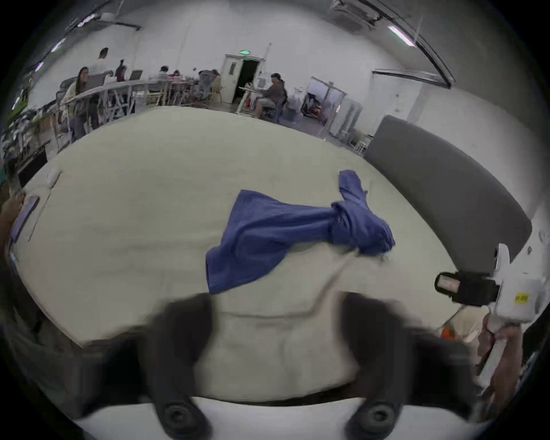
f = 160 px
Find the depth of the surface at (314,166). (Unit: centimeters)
Approximately 63.9 centimeters.
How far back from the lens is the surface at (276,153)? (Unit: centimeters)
Approximately 61.9 centimeters.
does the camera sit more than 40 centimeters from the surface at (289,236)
No.
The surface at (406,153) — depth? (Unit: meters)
Approximately 0.864 meters.
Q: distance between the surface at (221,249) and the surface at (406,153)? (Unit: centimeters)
Approximately 131.3 centimeters.
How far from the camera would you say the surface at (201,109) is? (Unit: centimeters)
Approximately 103.0 centimeters.
